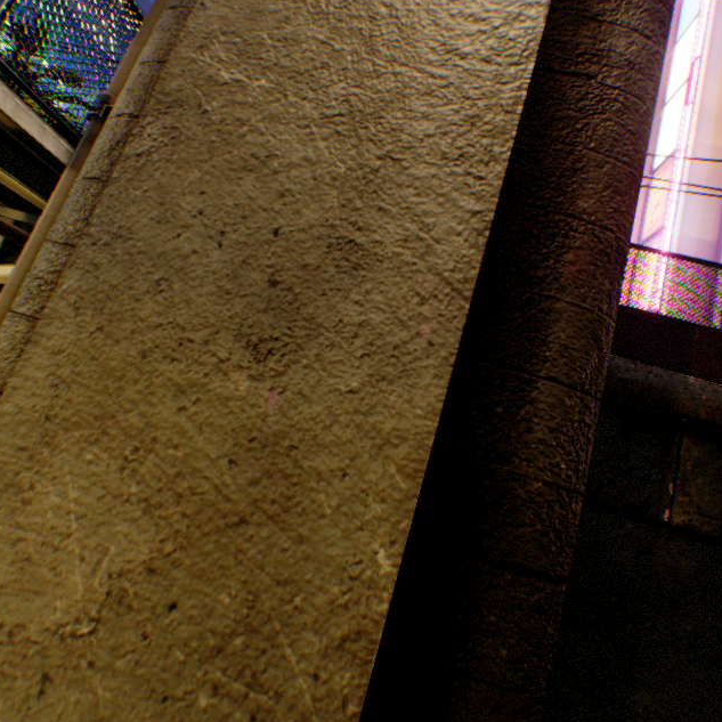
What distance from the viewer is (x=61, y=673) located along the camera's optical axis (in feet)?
3.68

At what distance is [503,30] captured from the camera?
1.51 meters

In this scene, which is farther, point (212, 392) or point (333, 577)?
point (212, 392)

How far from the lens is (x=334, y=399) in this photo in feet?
4.08

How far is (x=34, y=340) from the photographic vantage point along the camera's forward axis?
1352mm

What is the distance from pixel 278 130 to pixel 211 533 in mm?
1528

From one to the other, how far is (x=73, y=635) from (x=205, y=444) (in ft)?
2.27

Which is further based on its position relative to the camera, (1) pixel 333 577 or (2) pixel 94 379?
(2) pixel 94 379

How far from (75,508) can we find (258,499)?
62 centimetres

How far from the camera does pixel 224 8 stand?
1.63m

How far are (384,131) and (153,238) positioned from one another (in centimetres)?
100

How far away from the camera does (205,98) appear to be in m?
1.53

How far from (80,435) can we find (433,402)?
4.03ft

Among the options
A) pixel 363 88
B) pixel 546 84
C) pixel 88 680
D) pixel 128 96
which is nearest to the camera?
pixel 88 680

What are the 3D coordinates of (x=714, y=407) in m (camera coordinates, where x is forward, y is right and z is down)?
(3.55, 3.43, 0.45)

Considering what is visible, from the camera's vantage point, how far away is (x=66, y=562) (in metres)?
1.19

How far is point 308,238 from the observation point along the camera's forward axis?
137cm

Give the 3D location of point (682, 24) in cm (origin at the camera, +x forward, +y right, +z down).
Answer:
(1650, 1458, -1525)

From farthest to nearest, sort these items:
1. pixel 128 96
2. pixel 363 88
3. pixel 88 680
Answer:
1. pixel 128 96
2. pixel 363 88
3. pixel 88 680

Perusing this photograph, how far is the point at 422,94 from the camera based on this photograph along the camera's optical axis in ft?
4.83

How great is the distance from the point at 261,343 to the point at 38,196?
2.61m

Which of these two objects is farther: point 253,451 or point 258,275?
point 258,275

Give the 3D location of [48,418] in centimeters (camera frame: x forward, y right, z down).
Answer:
(129, -110, 20)
